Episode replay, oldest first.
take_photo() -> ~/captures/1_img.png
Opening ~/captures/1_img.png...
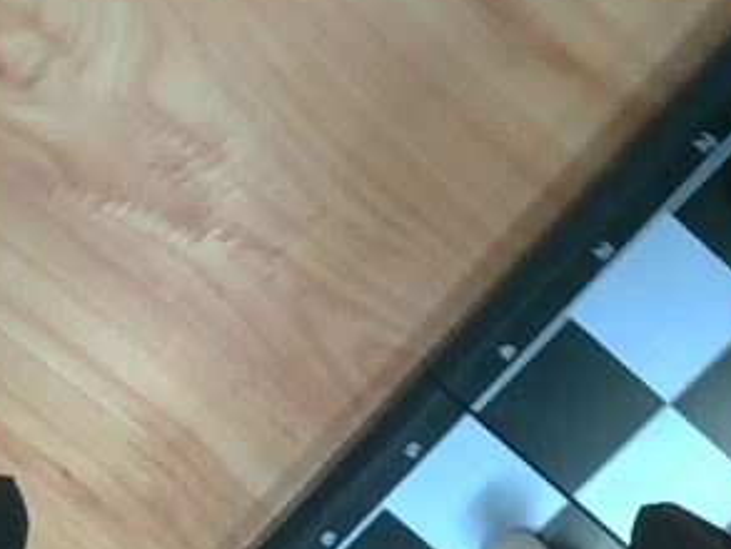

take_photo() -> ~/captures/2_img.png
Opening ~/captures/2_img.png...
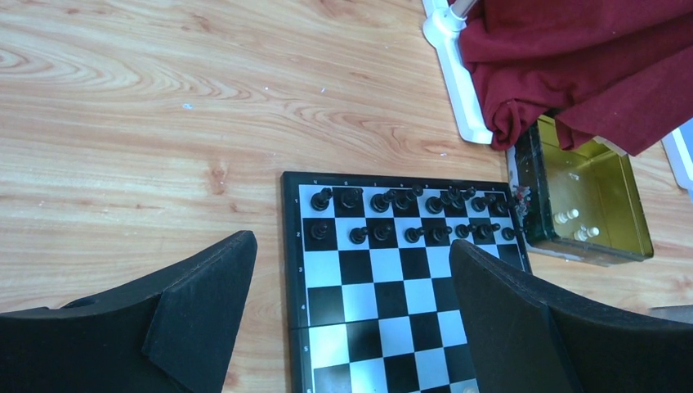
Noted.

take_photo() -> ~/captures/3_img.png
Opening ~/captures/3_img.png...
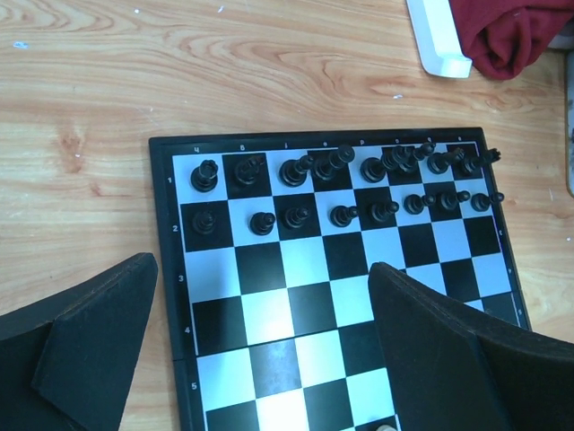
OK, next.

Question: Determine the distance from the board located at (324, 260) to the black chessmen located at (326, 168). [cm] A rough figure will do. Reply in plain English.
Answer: The estimated distance from the black chessmen located at (326, 168) to the board located at (324, 260) is 6 cm.

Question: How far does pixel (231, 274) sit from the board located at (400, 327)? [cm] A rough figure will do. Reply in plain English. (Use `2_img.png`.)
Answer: The straight-line distance between the board located at (400, 327) and pixel (231, 274) is 23 cm.

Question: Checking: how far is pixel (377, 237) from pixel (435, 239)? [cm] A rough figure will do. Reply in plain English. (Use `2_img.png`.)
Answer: distance from pixel (377, 237) to pixel (435, 239) is roughly 7 cm

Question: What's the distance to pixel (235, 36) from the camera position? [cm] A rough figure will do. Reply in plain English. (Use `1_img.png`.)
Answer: Pixel (235, 36) sits 26 cm from the camera.

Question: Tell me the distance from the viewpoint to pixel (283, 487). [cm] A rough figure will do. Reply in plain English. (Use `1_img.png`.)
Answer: In camera coordinates, pixel (283, 487) has a depth of 28 cm.

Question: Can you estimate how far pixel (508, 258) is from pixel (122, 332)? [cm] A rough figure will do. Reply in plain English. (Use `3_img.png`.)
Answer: The direct distance between pixel (122, 332) and pixel (508, 258) works out to 31 cm.

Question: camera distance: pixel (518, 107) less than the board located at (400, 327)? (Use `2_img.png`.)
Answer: no

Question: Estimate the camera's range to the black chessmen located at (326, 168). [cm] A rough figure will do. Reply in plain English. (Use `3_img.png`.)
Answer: The camera is separated from the black chessmen located at (326, 168) by 27 cm.

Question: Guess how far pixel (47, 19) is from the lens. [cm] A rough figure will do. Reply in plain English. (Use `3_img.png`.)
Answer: The range from the camera to pixel (47, 19) is 25 cm.

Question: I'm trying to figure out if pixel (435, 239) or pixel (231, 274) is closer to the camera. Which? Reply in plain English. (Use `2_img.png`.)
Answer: Of pixel (435, 239) and pixel (231, 274), nearest the camera position is pixel (231, 274).

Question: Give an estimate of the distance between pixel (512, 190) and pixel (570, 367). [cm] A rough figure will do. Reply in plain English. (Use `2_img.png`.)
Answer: The 3D distance between pixel (512, 190) and pixel (570, 367) comes to 42 cm.

